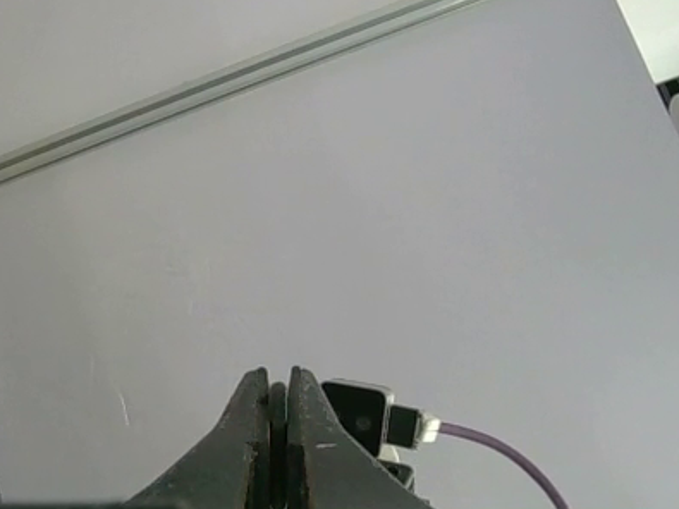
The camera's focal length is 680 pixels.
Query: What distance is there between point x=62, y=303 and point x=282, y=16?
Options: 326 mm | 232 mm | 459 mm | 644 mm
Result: 459 mm
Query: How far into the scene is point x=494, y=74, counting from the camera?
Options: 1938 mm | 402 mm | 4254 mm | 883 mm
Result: 883 mm
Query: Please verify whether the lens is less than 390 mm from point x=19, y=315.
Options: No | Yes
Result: No
